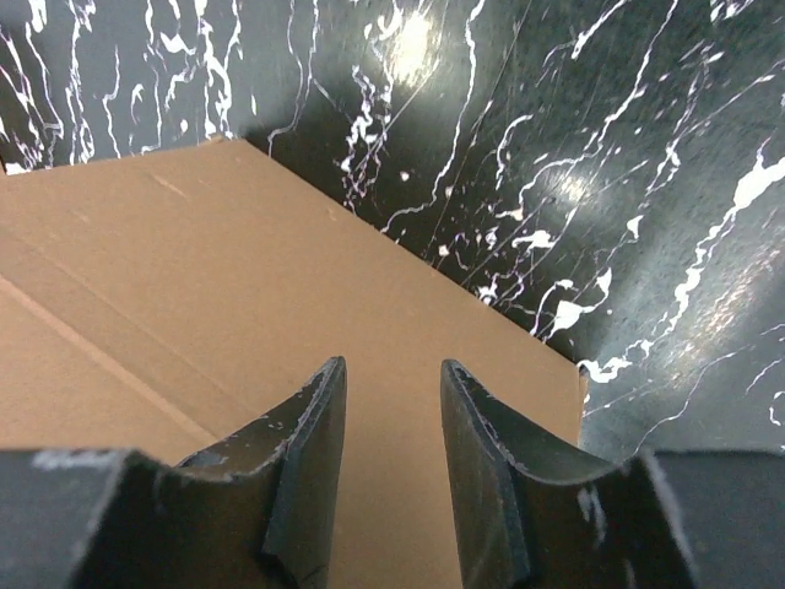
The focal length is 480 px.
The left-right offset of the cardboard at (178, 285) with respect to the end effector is 7.8 cm to the left.
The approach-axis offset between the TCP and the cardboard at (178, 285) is 3.5 cm.
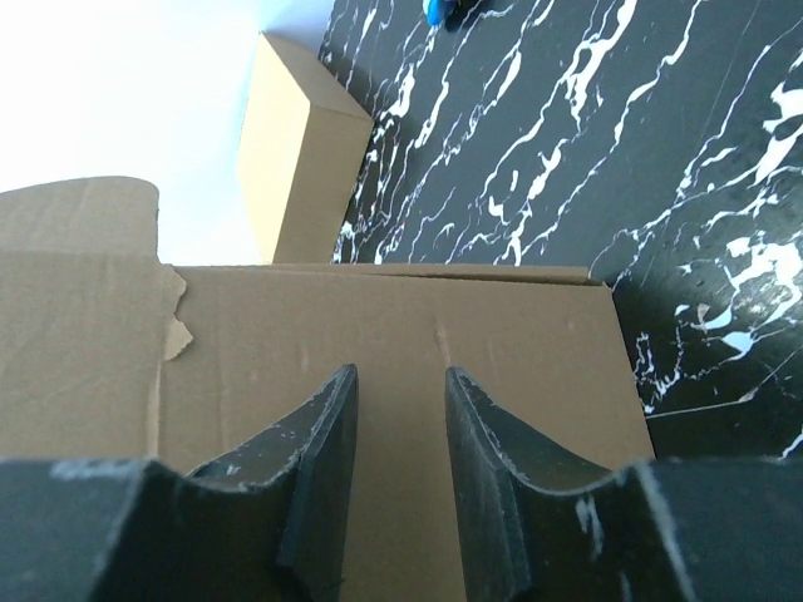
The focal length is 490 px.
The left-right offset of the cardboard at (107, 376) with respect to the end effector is 8.0 cm to the left.
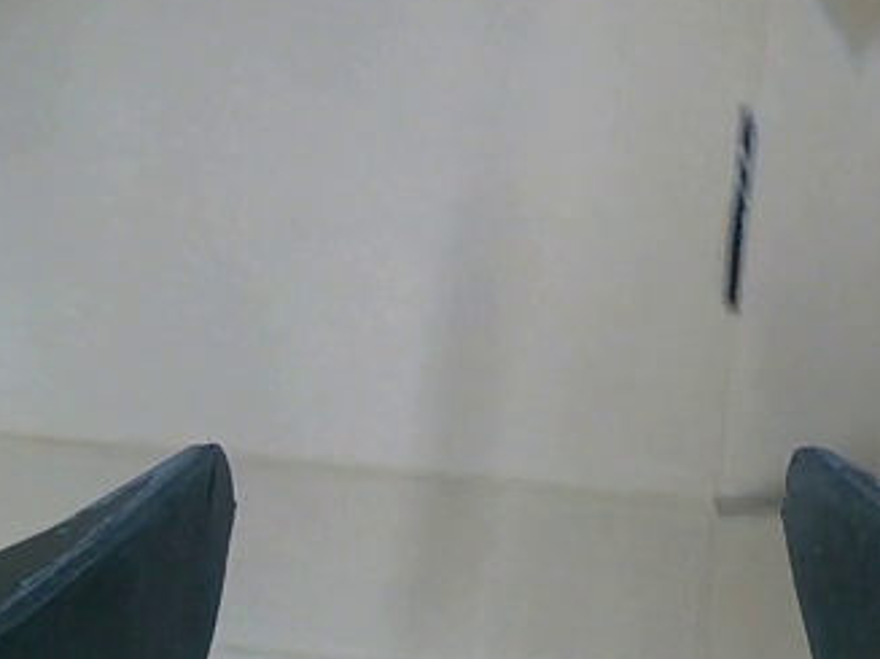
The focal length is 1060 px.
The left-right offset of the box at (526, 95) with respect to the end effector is 0.6 cm to the right.
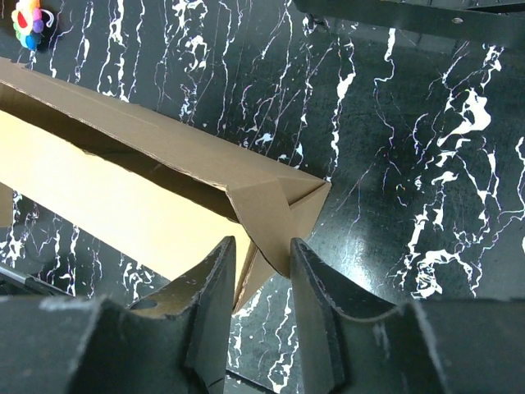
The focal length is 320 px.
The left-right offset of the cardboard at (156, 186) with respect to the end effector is 6.3 cm to the left.
